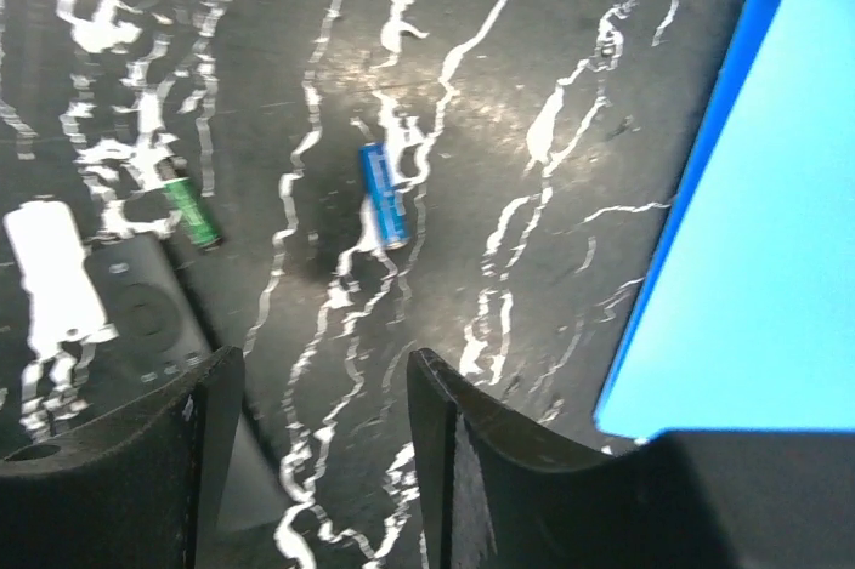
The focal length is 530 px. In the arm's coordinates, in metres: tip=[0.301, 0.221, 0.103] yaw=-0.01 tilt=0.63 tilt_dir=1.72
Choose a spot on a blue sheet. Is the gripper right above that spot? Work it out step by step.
Blue sheet: pixel (740, 357)
Spot straight below the gripper: (351, 287)
Error right in the image ≈ 0.167 m
Error up in the image ≈ -0.027 m
Image right, in the arm's axes = (cos(yaw), sin(yaw)) = (cos(-0.01), sin(-0.01)) = (1.000, -0.010)
Image up, in the arm's axes = (-sin(yaw), cos(yaw)) = (0.010, 1.000)
Move = error right * image right + error up * image up = 0.167 * (1.000, -0.010) + (-0.027) * (0.010, 1.000) = (0.167, -0.029) m
New position = tip + move = (0.301, 0.221) + (0.167, -0.029) = (0.468, 0.192) m
Length of the move = sqrt(0.167^2 + (-0.029)^2) = 0.169 m
Lined up (within 0.02 m)? 0.169 >= 0.02, so no
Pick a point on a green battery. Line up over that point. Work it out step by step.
Green battery: pixel (179, 188)
Spot straight below the gripper: (351, 287)
Error right in the image ≈ -0.071 m
Error up in the image ≈ 0.043 m
Image right, in the arm's axes = (cos(yaw), sin(yaw)) = (cos(-0.01), sin(-0.01)) = (1.000, -0.010)
Image up, in the arm's axes = (-sin(yaw), cos(yaw)) = (0.010, 1.000)
Move = error right * image right + error up * image up = -0.071 * (1.000, -0.010) + 0.043 * (0.010, 1.000) = (-0.071, 0.044) m
New position = tip + move = (0.301, 0.221) + (-0.071, 0.044) = (0.230, 0.265) m
Length of the move = sqrt((-0.071)^2 + 0.044^2) = 0.084 m
Lined up before the move (within 0.02 m)? 0.084 >= 0.02, so no
